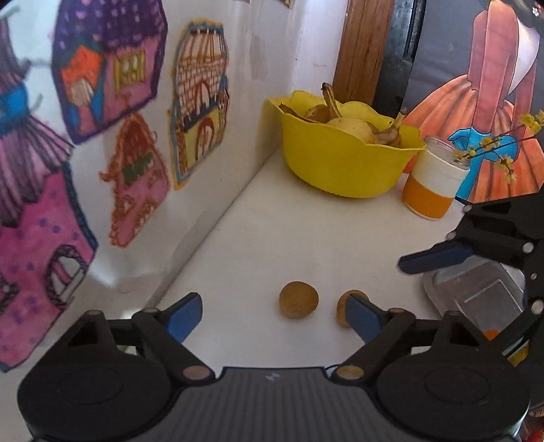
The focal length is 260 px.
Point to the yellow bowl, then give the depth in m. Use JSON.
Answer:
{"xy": [342, 165], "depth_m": 0.272}

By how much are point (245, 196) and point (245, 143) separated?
0.060 metres

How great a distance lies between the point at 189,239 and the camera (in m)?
0.196

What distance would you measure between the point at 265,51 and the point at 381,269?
257mm

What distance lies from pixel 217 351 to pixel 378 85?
0.643 metres

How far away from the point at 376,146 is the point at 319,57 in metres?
0.242

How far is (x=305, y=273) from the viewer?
0.219 meters

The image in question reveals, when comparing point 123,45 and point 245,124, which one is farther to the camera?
point 245,124

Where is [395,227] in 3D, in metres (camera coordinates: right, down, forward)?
(0.152, 0.007, 0.296)

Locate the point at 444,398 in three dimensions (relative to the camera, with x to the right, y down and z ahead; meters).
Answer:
(0.037, 0.038, 0.037)

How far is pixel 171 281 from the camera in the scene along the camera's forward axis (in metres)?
0.183

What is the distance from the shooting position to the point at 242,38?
0.175m

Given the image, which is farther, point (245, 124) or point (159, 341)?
point (245, 124)

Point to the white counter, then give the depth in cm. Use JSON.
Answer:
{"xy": [271, 236], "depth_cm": 25.0}

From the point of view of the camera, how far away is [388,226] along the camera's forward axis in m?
0.295

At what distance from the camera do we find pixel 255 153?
31.1 cm

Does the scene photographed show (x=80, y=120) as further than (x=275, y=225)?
No

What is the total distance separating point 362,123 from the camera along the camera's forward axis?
0.257 m

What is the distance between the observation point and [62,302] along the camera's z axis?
76 mm
